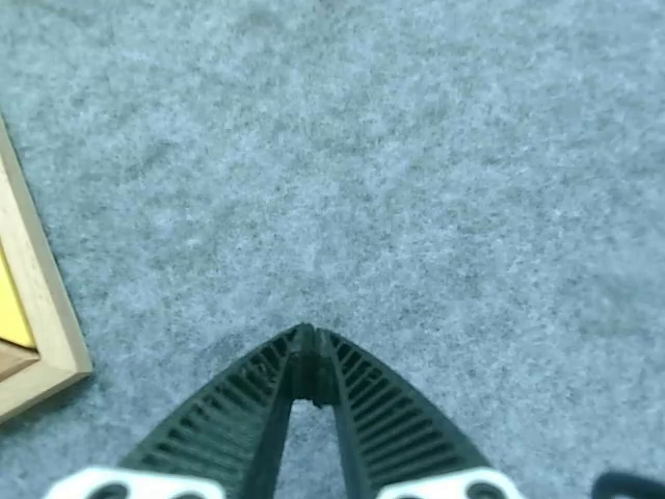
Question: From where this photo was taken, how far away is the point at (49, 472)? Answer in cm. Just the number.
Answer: 14.2

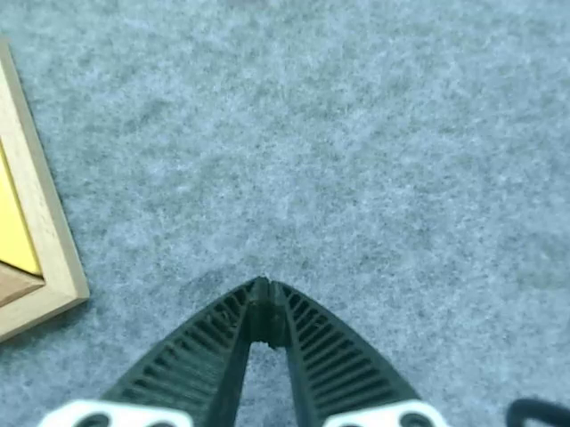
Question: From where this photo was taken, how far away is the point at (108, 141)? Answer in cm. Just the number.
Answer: 15.5

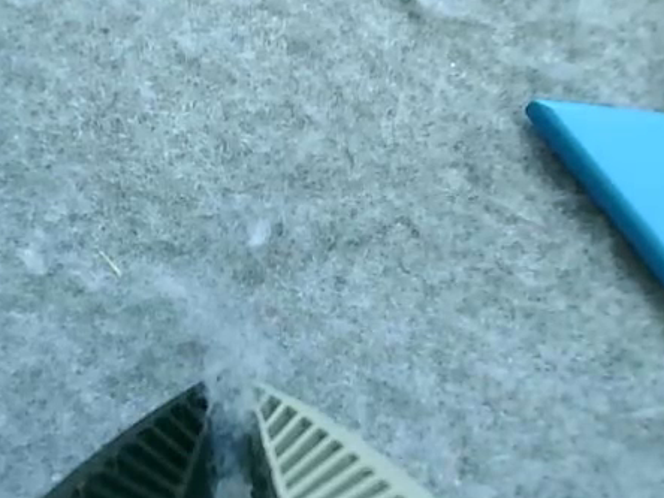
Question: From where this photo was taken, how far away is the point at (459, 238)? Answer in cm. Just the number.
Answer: 13.4

